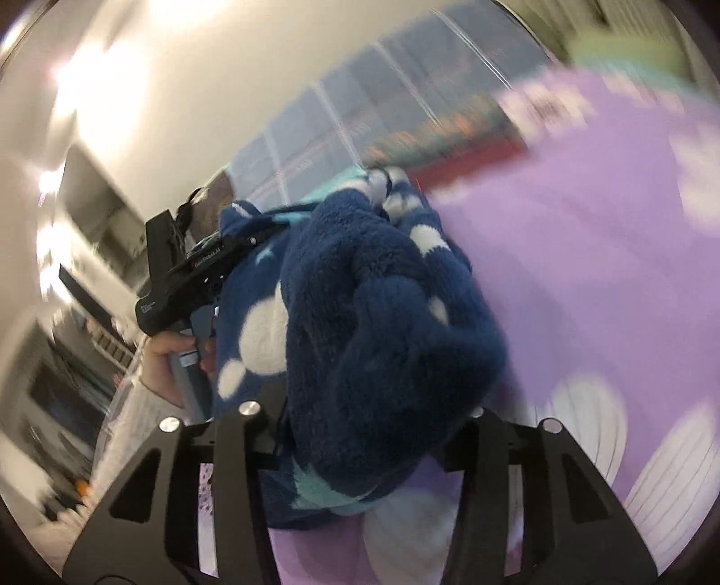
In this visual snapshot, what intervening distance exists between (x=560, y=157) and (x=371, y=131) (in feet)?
2.59

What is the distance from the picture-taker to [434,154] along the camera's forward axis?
0.32 metres

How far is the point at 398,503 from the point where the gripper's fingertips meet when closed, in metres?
0.10

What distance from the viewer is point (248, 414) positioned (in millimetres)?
72

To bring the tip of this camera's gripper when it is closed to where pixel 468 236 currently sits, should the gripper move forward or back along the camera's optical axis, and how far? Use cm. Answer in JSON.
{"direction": "forward", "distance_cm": 10.8}

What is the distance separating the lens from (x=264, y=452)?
2.49 inches

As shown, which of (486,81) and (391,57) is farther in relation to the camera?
(391,57)

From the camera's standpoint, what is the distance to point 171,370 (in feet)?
0.77

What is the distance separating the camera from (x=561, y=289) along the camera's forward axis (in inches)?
5.63

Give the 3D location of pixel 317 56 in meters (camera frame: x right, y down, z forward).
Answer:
(-0.195, -1.043, 0.923)

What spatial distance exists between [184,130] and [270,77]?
63.3cm

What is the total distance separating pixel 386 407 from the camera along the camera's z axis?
0.07m

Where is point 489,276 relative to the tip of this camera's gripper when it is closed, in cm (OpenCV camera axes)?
(9.5, -4.4, 6.0)

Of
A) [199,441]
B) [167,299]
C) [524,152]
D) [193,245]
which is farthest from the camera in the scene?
[193,245]

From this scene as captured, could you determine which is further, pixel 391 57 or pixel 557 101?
pixel 391 57

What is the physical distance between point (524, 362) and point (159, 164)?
79.72 inches

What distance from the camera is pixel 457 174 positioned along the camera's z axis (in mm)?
324

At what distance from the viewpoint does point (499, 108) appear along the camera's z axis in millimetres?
263

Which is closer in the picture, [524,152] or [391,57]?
[524,152]

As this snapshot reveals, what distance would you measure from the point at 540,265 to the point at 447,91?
924mm

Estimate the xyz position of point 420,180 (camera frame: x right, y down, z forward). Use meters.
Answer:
(0.080, -0.142, 0.348)

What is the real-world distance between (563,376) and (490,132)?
29.8cm

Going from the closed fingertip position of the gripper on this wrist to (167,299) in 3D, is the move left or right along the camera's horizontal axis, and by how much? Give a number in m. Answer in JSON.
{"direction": "left", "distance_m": 0.178}

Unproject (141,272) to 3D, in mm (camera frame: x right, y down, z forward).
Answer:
(-3040, -188, 2951)

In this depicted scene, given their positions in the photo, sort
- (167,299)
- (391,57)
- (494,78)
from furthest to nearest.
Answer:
(391,57) > (494,78) > (167,299)

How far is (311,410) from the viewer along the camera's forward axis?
0.256ft

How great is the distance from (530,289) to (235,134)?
150.8 centimetres
